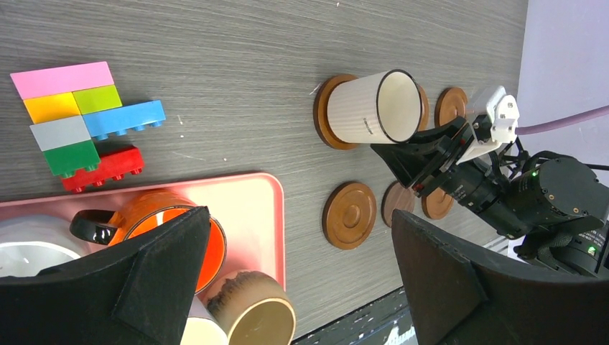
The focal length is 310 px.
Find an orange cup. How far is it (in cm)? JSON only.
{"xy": [100, 226], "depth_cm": 23.6}
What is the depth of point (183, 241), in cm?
11.7
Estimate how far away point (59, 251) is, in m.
0.21
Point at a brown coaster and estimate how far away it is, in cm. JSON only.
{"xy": [350, 210], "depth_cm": 49.5}
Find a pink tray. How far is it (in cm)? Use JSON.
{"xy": [242, 198], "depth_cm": 38.5}
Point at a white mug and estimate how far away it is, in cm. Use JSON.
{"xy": [375, 108], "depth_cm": 35.0}
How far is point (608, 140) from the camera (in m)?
0.70
